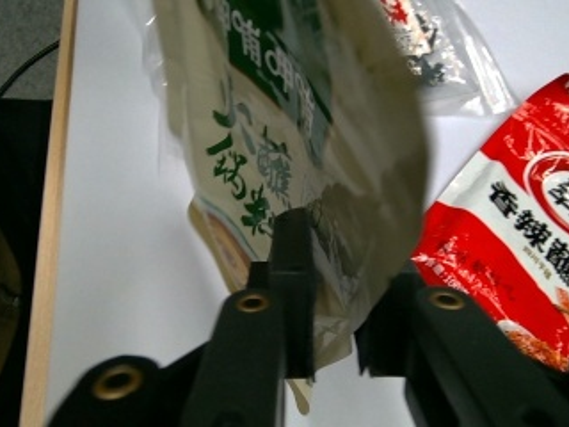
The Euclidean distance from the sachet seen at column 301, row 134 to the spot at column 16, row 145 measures 32.6 centimetres.
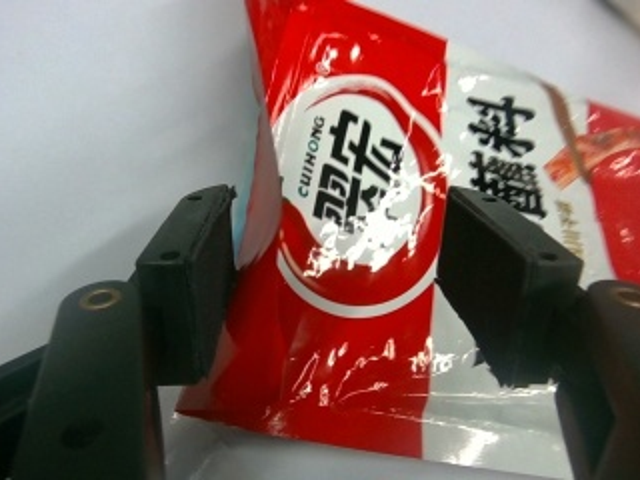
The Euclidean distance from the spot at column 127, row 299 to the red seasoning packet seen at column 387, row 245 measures 8.4 centimetres.
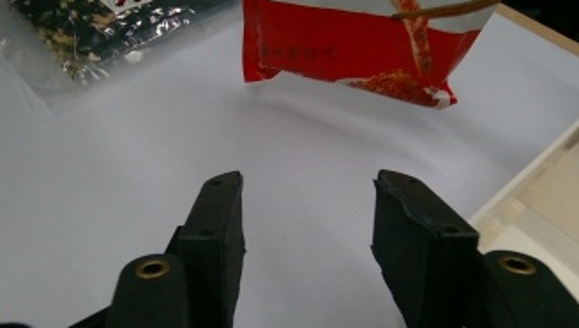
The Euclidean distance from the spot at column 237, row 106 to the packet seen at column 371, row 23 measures 11.1 centimetres.
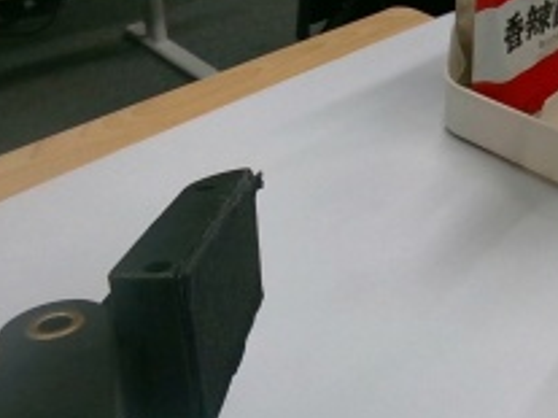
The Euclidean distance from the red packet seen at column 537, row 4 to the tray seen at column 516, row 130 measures 9.1 centimetres.
